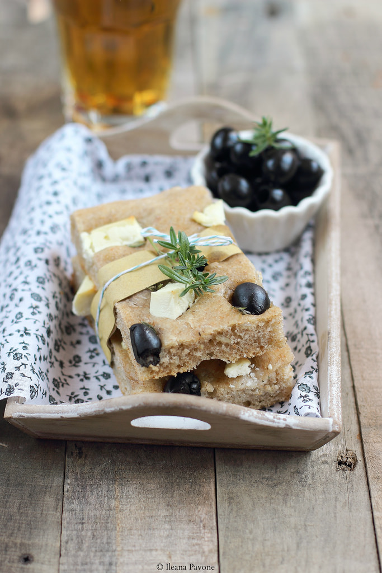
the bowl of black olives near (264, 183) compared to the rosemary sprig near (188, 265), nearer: The rosemary sprig.
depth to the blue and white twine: 424 mm.
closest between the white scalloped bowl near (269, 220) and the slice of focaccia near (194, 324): The slice of focaccia.
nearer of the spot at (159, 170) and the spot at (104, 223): The spot at (104, 223).
